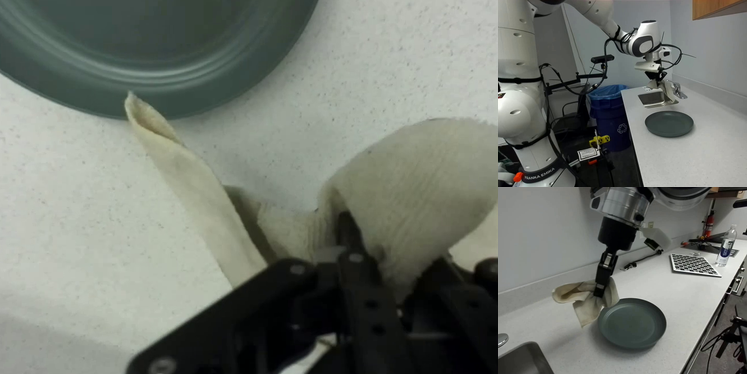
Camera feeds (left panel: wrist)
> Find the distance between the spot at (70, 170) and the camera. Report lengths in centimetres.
38.5
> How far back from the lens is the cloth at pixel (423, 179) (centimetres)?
14.0
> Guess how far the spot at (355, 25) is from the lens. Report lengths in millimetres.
323
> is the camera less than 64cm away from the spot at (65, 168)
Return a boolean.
true
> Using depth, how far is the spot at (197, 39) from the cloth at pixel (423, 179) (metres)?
0.227
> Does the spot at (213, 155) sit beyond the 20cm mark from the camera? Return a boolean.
true
